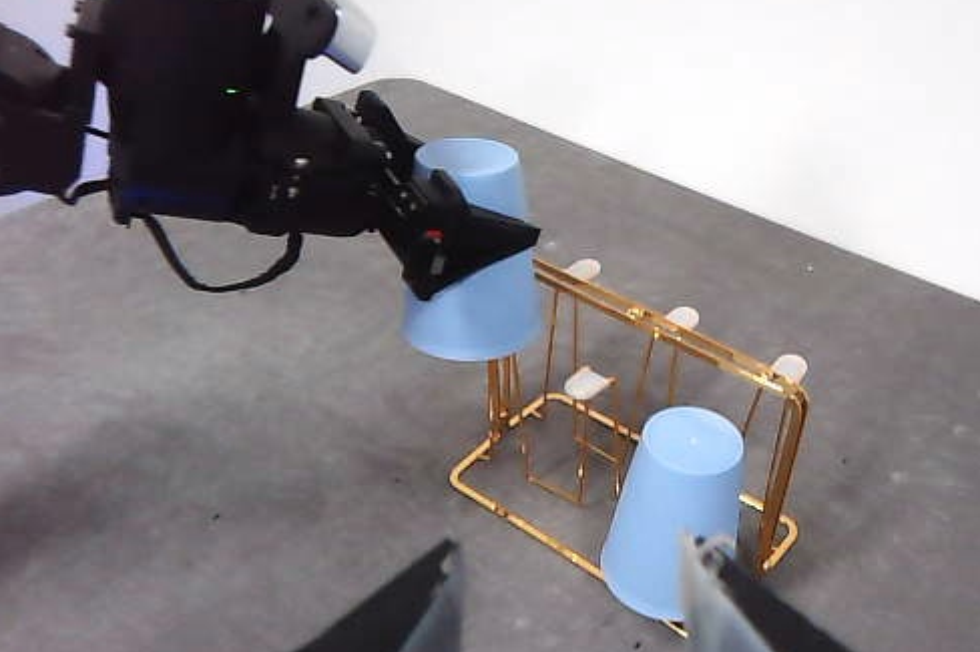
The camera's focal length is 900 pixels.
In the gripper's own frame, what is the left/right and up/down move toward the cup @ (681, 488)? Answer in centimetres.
It's 5.0 cm right and 15.1 cm down in the gripper's frame.
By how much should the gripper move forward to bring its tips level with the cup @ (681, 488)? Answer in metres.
About 0.310 m along the axis.
